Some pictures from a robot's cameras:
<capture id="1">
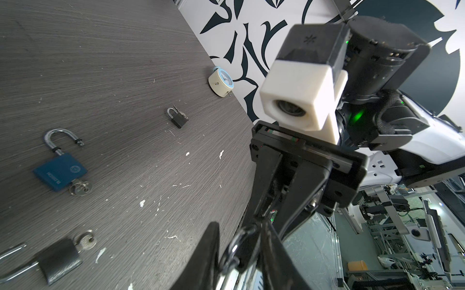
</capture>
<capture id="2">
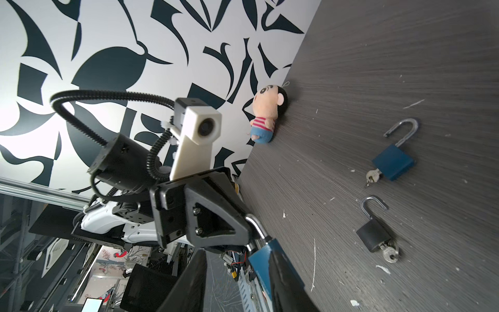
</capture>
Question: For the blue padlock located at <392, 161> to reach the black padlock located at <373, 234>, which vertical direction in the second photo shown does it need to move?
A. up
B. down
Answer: B. down

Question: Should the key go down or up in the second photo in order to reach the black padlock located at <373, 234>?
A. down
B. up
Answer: A. down

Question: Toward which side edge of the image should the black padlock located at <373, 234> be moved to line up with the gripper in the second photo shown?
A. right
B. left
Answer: B. left

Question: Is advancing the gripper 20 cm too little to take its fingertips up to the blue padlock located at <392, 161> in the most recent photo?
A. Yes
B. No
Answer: B. No

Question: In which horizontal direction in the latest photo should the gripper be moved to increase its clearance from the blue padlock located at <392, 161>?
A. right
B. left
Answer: B. left

